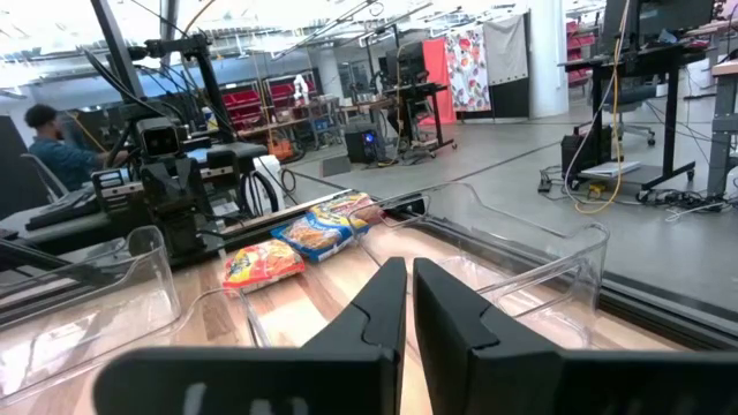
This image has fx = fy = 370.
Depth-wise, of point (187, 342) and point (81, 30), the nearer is point (187, 342).
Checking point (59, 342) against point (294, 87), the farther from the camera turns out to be point (294, 87).
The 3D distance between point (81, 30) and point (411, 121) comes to 4.13m.
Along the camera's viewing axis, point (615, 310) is 0.36m out.
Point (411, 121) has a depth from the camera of 5.35m.
